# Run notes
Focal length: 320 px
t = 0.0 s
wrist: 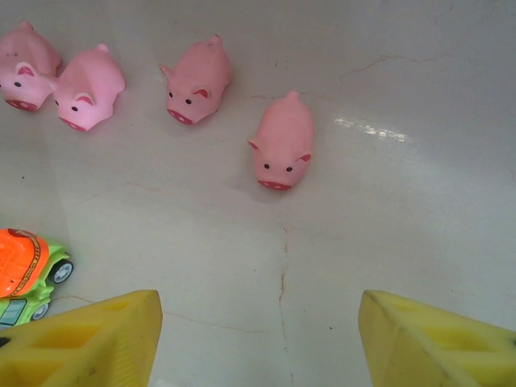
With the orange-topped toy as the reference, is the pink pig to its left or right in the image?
right

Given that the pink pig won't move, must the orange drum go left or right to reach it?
right

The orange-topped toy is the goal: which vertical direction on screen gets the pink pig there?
down

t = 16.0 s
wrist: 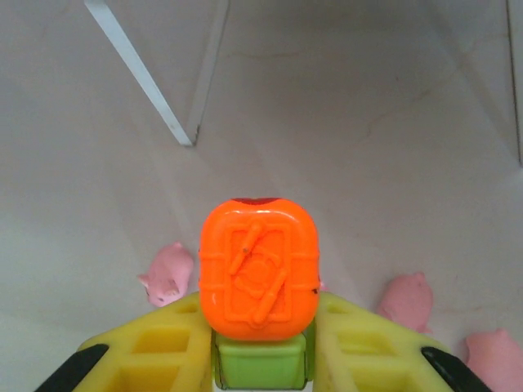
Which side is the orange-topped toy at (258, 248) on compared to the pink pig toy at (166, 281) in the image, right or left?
right

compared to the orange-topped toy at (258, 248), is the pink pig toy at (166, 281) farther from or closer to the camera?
farther

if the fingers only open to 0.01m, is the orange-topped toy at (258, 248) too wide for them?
yes

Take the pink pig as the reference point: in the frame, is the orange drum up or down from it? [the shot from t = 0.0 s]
down

